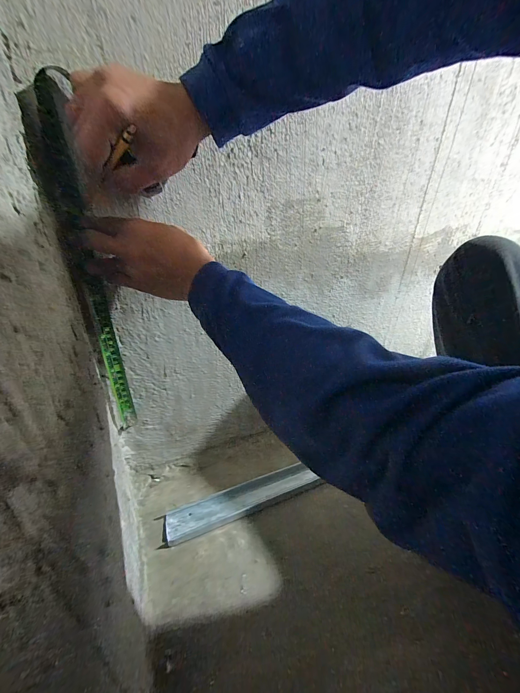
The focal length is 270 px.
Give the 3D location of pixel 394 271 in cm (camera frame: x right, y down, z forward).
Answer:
(27.7, -15.4, 56.3)

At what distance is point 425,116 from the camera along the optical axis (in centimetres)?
44.8

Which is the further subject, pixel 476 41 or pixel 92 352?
pixel 92 352

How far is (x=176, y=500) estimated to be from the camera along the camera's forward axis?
0.483 metres

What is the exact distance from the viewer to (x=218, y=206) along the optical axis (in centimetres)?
37.0

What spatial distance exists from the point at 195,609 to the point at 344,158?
2.182 feet

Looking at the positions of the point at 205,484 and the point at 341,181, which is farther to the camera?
the point at 205,484

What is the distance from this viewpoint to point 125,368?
40.6 cm

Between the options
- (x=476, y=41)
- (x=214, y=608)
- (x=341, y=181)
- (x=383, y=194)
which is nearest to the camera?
(x=476, y=41)

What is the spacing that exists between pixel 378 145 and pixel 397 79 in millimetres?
215

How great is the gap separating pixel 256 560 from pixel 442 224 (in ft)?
2.311

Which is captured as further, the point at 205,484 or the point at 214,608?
the point at 205,484

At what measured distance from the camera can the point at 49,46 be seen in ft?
0.835

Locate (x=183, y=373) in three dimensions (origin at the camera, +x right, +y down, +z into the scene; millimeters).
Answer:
(-127, 44, 452)

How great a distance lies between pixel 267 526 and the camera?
451mm

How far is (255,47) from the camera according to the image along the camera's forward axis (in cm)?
23.4

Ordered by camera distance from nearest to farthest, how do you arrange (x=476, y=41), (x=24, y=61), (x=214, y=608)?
1. (x=476, y=41)
2. (x=24, y=61)
3. (x=214, y=608)

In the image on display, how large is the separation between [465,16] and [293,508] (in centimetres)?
61.0

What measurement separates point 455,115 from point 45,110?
0.609 meters

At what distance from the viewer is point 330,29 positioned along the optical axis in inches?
8.98

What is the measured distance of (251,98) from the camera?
0.832 ft

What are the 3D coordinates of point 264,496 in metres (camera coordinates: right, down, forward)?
(0.008, 0.268, 0.489)

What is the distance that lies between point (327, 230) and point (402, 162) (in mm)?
176
